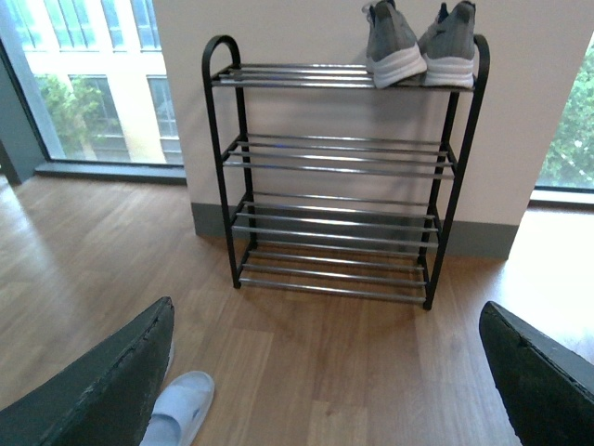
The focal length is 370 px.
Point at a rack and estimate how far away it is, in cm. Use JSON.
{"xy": [355, 246], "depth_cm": 102.2}
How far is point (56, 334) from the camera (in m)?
0.793
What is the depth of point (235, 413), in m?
0.641
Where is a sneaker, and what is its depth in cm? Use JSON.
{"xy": [446, 45], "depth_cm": 51.9}
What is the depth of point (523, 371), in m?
0.081
